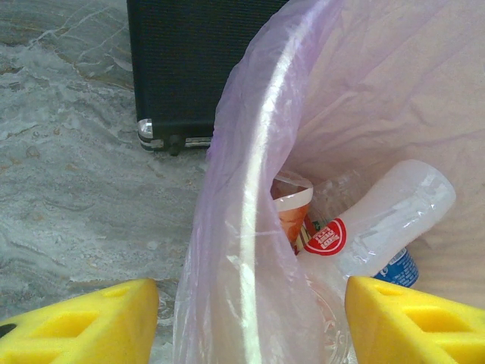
### In the frame, is the black case at (187, 42) to the right or to the left of the red label?
left

### Relative to the photo, should the black case at (187, 42) be pushed down or up so it arrives at the red label?
down

### Is the gripper opening of 1 cm too narrow to fit around the red label?
yes

